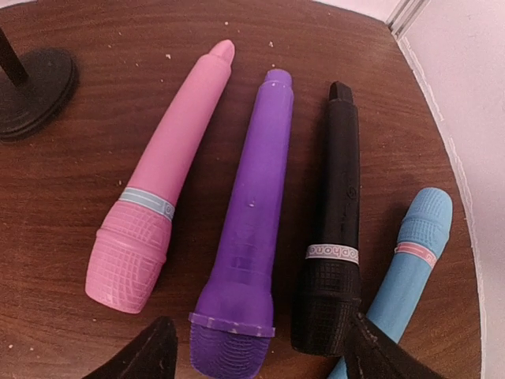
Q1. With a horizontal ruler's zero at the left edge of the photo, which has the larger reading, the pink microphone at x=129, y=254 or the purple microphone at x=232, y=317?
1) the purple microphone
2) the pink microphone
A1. 1) the purple microphone

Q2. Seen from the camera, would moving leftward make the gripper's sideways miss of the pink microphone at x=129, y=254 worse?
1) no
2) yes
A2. 1) no

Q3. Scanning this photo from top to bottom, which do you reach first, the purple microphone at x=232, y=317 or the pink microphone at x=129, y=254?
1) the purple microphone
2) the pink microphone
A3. 2) the pink microphone

